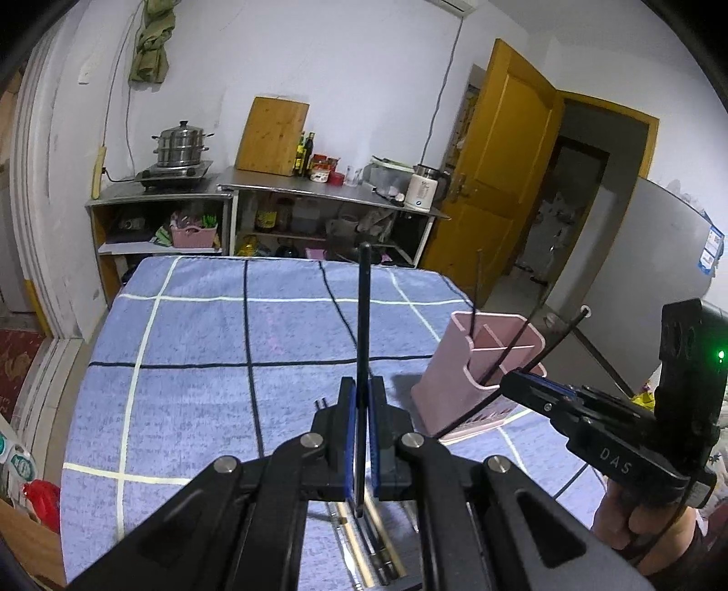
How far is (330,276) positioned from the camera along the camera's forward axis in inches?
22.79

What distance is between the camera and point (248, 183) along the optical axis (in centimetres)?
105.9

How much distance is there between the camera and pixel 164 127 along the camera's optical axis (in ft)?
3.215

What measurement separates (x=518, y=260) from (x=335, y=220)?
2784mm

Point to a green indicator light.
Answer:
(720, 353)

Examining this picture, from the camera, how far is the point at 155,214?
3.309 feet

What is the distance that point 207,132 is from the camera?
111.6 centimetres

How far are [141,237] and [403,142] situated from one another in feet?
5.164

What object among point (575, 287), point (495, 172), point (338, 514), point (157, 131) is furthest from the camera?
point (575, 287)

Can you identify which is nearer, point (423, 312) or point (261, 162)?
point (423, 312)

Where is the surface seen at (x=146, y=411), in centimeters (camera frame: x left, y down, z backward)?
(24.6, 11.4, -23.8)

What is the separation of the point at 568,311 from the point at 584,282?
0.379 metres

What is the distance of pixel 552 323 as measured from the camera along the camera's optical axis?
7.798 ft

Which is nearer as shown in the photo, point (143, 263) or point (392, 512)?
point (392, 512)

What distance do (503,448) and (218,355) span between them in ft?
1.371

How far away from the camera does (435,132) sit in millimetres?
1515

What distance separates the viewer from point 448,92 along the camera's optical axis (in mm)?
1338

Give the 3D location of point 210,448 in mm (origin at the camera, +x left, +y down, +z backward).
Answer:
(158, 143, -240)
